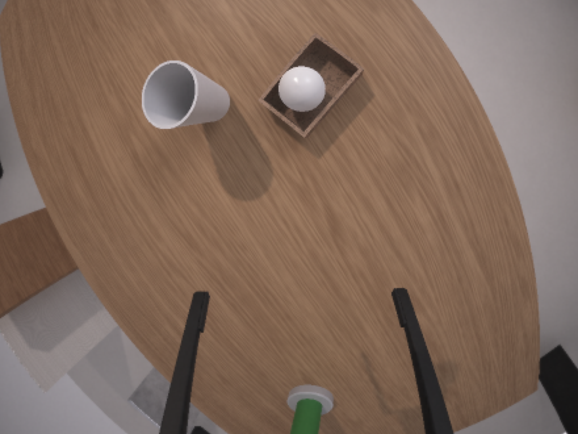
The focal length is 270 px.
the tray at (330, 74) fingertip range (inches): 10.3
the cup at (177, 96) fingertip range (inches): 10.9
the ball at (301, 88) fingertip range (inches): 8.1
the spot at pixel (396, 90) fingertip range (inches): 10.6
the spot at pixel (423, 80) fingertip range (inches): 11.4
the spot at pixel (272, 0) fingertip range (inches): 13.7
